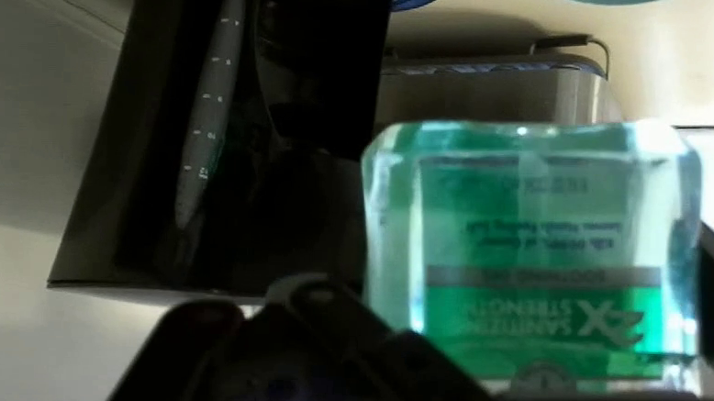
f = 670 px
> Compared with point 511,176, is point 523,106 closer to the camera?
no
> Distance of point 523,106 relative to point 217,363 (inches)? No need to be exact. Tell me briefly.
Roughly 23 inches in a straight line.
> Work out which of point 217,363 and point 150,268 is closer to the camera. Tell me briefly.
I'd say point 217,363.
> distance camera point 149,45
Give it in inches. No need to be exact. Tell me briefly.
Roughly 18 inches.
> Guess how far point 56,29 is from the lens. Give it in inches. No need to be exact. Tell me briefly.
Point 56,29 sits about 21 inches away.
> camera to point 542,385 distance pls
Give it in inches. No need to be exact. Tell me briefly.
Somewhere near 5 inches.
